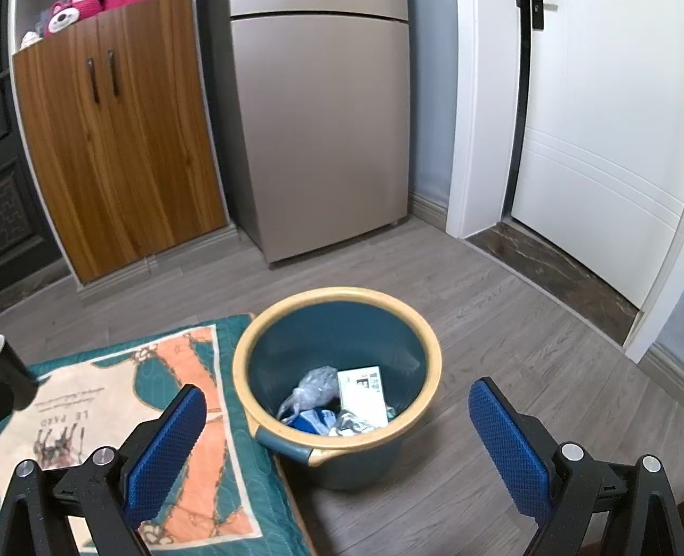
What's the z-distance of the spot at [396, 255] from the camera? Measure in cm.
107.1 cm
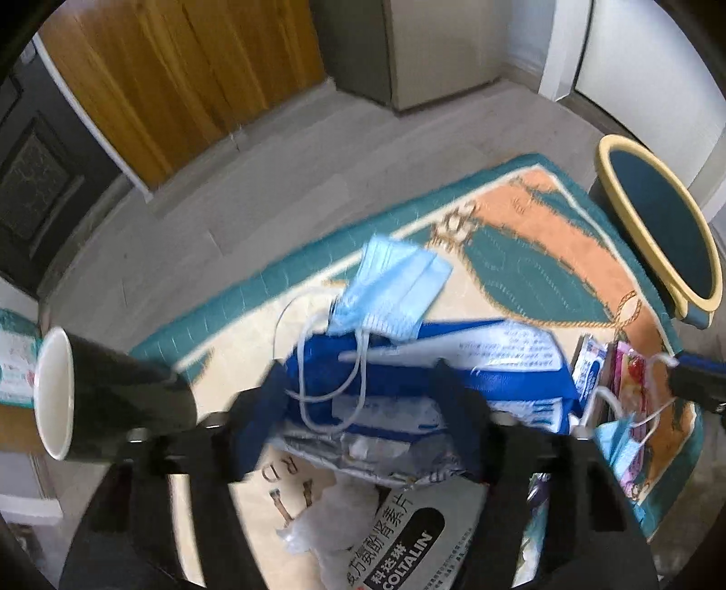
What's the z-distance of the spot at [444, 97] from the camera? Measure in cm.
67.4 cm
